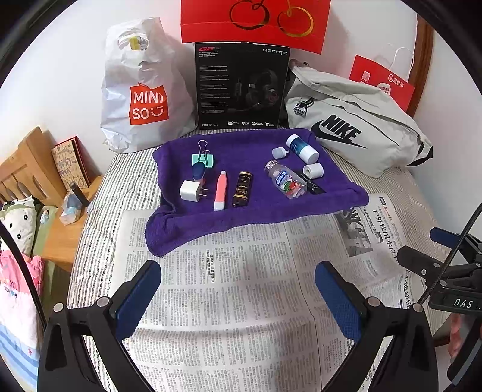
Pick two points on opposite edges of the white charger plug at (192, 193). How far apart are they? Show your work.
Physical size ~ 3.3 cm
Edges: (191, 201), (195, 181)
Size in pixels = sqrt((195 - 191)**2 + (201 - 181)**2) = 20 px
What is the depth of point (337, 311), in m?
0.07
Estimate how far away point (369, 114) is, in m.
0.30
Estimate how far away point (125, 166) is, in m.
0.36
